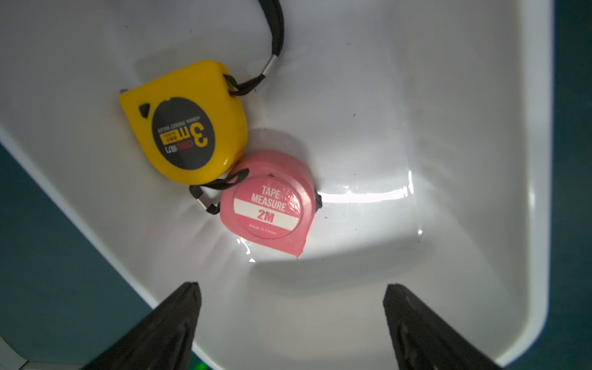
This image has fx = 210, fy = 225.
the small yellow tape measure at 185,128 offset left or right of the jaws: left 0.06 metres
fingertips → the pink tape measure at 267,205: 0.05 metres
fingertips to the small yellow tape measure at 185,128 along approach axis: 0.04 metres
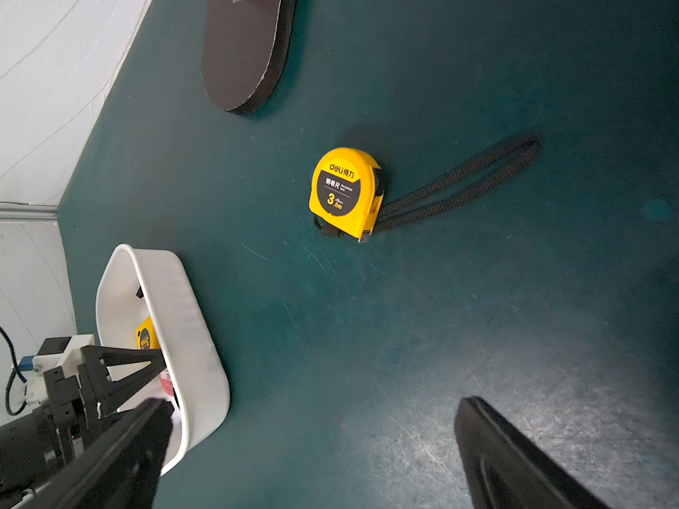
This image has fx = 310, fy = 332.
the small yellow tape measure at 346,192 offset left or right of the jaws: right 0.03 metres
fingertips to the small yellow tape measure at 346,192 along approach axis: 0.16 metres
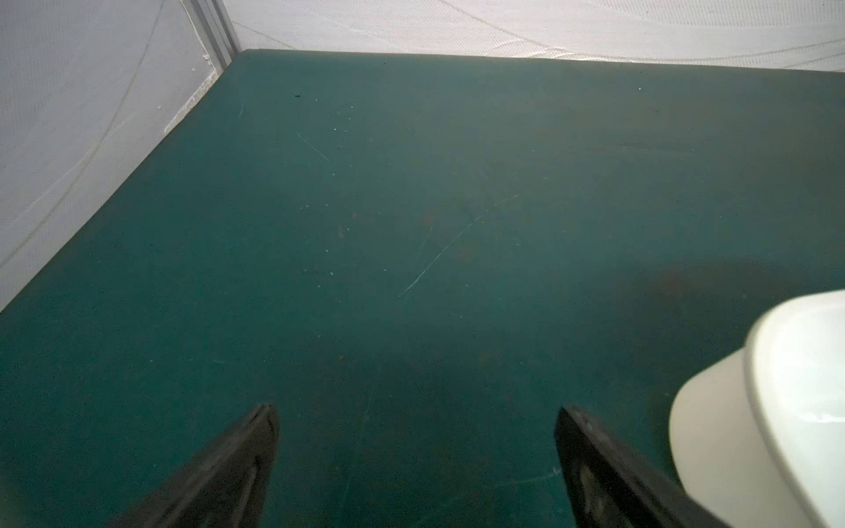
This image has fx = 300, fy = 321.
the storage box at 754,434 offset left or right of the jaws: right 0.10 metres
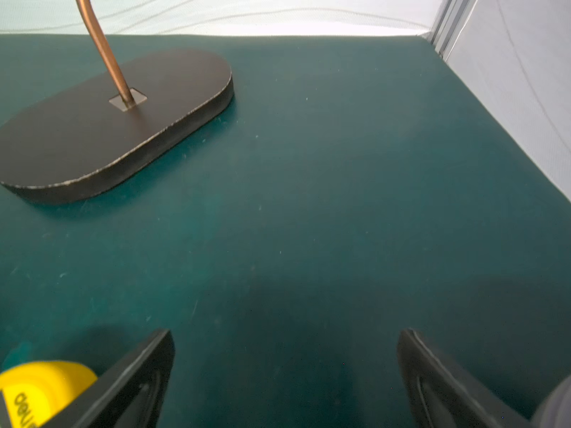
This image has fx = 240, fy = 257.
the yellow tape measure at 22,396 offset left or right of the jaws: left 0.11 metres
